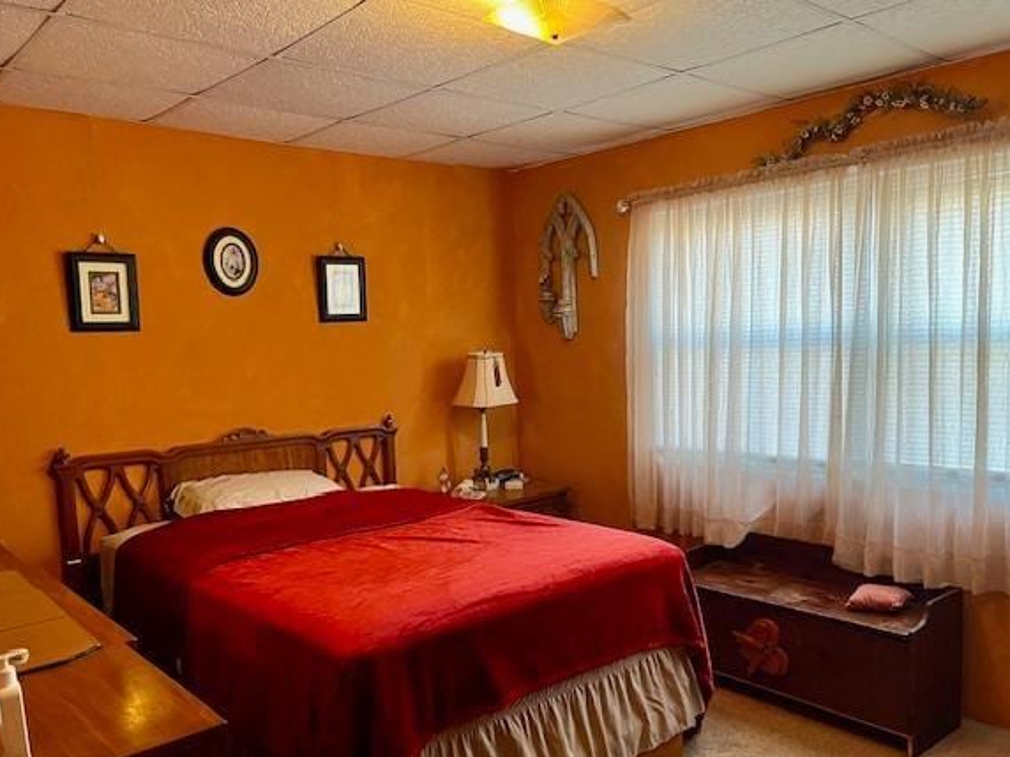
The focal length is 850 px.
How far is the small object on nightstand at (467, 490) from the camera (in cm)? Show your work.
Endpoints: (454, 486), (486, 495)
Actual size ~ 17.1 cm
Size in the image = sqrt((486 - 454)**2 + (495 - 486)**2) = 33 px
Distance from the camera = focal length * actual size / size in the image = 850 * 17.1 / 33 = 440.5 cm
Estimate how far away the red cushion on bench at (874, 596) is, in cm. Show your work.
Endpoints: (848, 596), (910, 601)
Actual size ~ 22.6 cm
Size in the image = sqrt((910 - 848)**2 + (601 - 596)**2) = 62 px
Distance from the camera = focal length * actual size / size in the image = 850 * 22.6 / 62 = 309.8 cm
